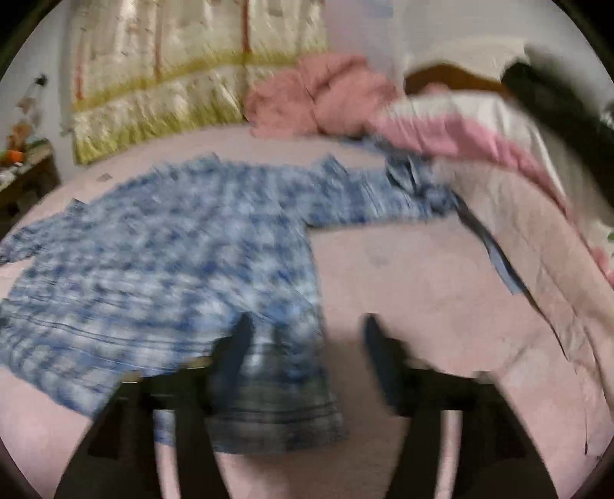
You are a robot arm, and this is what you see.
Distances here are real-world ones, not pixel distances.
A straight line from the point at (324, 280) to the point at (406, 369) would be 0.158 m long.
A straight line from the point at (431, 269) to the point at (262, 97) would be 1.042 m long.
A straight line from the pink quilt at (461, 131) to the shirt at (161, 250) would be 0.493 m long.
A straight line from the point at (213, 138) to the point at (324, 235) would be 0.787 m long.
The picture puts the pink quilt at (461, 131) at a depth of 0.296 m.
The shirt at (161, 250) is at a depth of 0.261 m.
Between the point at (397, 434) and the point at (431, 269), the one that comes first in depth is the point at (397, 434).
